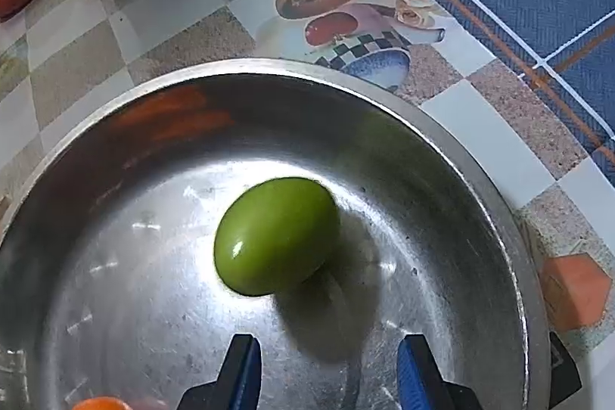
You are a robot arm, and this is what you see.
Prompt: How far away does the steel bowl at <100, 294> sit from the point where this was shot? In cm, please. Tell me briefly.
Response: Somewhere near 19.6 cm.

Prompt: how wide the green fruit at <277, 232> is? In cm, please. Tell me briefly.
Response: Something like 4.7 cm.

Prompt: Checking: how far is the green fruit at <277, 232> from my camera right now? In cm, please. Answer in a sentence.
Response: I'd estimate 15.4 cm.

